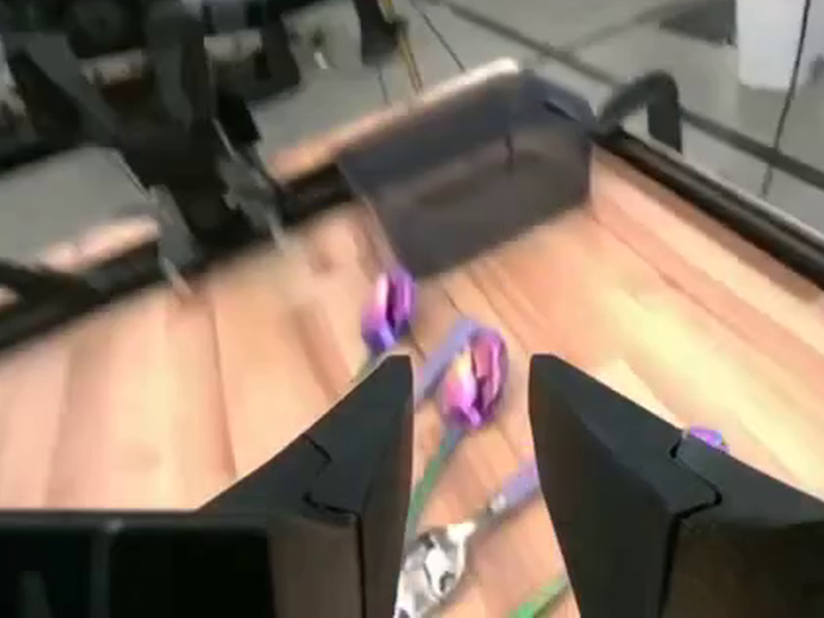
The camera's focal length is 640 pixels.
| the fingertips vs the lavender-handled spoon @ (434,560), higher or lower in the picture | higher |
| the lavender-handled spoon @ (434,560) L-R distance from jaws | left 3 millimetres |
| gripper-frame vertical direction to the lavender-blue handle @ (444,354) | down |
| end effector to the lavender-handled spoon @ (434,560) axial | 154 millimetres |
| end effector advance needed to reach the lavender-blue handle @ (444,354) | 296 millimetres |
